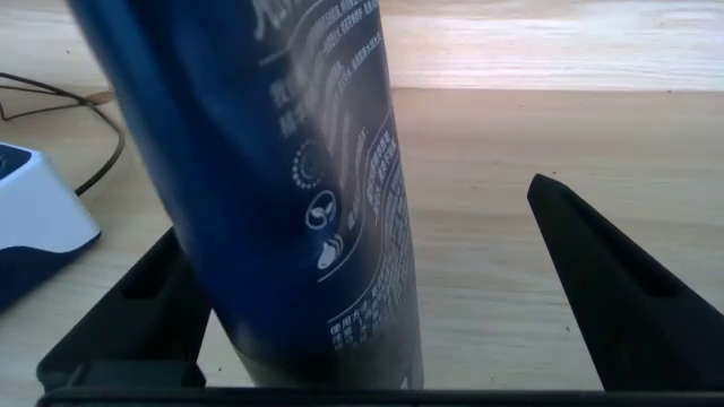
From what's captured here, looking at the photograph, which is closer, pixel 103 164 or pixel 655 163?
pixel 655 163

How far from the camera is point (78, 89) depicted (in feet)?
1.581

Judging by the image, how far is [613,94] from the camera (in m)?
0.362

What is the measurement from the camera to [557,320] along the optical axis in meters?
0.187

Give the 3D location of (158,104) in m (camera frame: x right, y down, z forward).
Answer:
(-0.025, -0.012, 0.044)

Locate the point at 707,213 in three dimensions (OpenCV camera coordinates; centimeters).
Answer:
(22.5, 0.6, 24.4)

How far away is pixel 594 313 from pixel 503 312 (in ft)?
0.352

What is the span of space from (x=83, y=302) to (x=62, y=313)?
0.010m

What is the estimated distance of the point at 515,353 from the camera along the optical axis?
0.175 metres

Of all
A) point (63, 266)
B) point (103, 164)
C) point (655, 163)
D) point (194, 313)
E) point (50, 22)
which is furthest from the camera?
point (50, 22)

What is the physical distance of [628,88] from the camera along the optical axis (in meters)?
0.361

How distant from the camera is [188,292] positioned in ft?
0.264

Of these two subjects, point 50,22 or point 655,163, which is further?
point 50,22

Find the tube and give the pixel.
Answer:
(306, 204)

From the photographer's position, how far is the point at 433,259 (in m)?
0.222

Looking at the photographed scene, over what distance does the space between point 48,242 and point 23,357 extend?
0.214 ft

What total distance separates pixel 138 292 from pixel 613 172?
12.39 inches

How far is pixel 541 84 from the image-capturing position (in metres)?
0.368
